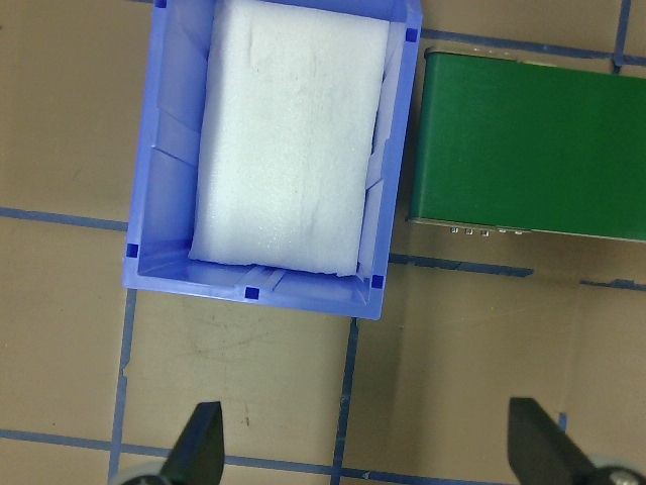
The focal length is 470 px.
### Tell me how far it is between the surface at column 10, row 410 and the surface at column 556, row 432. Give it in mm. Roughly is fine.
roughly 566 millimetres

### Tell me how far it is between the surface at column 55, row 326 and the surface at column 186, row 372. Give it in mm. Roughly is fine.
roughly 147 millimetres

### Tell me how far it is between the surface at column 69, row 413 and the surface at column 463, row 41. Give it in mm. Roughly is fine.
roughly 577 millimetres

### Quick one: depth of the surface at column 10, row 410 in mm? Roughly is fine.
roughly 501 millimetres

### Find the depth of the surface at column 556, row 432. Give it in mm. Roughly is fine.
roughly 122 millimetres

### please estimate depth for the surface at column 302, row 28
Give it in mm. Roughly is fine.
roughly 458 millimetres

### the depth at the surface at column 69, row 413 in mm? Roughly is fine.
roughly 502 millimetres

